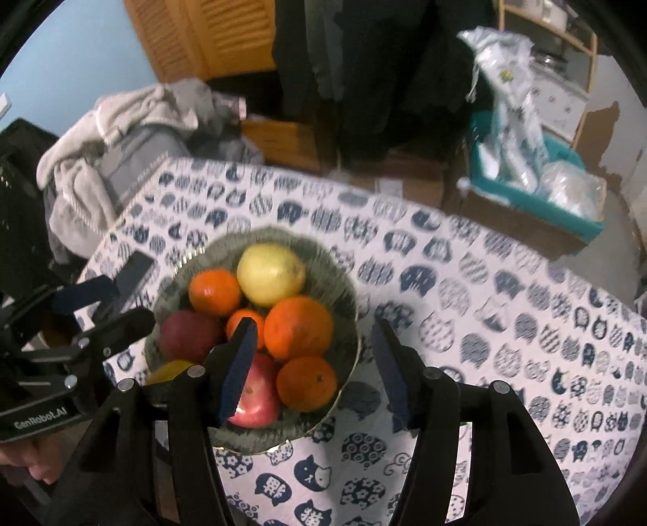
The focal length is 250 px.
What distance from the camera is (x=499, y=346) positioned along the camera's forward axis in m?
0.205

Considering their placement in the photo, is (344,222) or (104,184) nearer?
(344,222)

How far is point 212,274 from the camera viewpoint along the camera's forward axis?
26.4 centimetres

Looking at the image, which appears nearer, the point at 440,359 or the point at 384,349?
the point at 384,349

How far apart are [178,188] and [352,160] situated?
1.787 ft

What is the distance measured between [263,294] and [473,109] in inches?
22.32

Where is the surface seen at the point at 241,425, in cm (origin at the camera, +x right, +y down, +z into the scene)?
(-6.2, 14.1, 17.6)

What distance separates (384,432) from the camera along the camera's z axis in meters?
0.179

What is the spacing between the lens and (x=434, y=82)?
0.379 m

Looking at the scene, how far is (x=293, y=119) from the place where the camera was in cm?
72.8

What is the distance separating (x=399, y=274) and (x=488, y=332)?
0.407ft

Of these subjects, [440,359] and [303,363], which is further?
[440,359]

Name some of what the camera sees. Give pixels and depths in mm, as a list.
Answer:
- desk (506, 324): 213 mm

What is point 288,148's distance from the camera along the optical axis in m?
0.821

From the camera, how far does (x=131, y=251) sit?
1.218ft

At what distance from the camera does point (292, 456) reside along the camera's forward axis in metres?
0.187

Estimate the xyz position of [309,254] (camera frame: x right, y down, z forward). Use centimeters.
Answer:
(-0.3, -0.8, 26.6)

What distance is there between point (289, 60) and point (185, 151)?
34.1 centimetres
